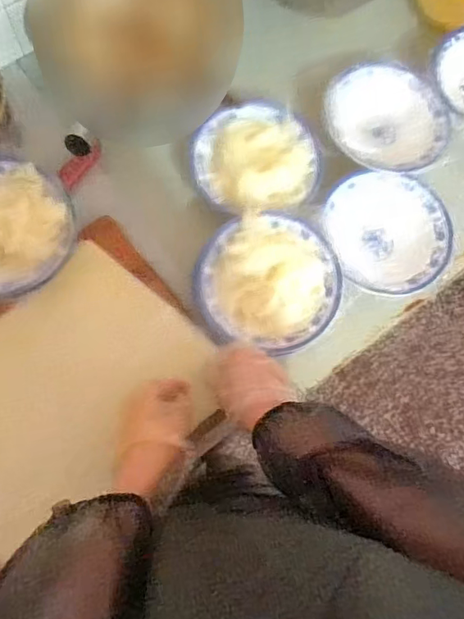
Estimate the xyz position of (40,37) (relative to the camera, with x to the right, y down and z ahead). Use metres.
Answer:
(-0.252, -0.357, 0.676)

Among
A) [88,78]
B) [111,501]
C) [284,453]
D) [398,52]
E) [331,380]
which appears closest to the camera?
[111,501]

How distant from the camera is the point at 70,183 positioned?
27.18 inches

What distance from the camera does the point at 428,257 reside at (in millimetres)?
702

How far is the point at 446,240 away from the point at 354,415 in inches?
31.66

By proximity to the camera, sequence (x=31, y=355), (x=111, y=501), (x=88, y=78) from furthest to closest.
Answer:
(x=88, y=78) → (x=31, y=355) → (x=111, y=501)

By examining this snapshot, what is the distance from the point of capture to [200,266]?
642 mm

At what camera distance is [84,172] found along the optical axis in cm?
69.9

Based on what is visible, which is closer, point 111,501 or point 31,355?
point 111,501

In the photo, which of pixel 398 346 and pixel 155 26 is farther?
pixel 398 346

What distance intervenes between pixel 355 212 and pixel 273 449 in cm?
38.5

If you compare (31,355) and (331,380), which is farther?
(331,380)

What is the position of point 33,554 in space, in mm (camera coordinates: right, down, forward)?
(-151, 185, 391)

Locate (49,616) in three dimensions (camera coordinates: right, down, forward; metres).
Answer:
(-0.125, 0.209, 0.354)

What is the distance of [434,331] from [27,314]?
1.197 metres

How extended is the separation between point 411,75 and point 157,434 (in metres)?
0.601

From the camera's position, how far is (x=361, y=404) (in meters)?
1.431

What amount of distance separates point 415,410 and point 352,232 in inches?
33.83

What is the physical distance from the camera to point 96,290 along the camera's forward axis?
626mm

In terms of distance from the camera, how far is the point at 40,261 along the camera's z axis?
60.0 centimetres

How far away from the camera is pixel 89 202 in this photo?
69.8cm

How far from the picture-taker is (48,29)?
26.24 inches

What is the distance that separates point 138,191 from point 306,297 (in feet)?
0.888
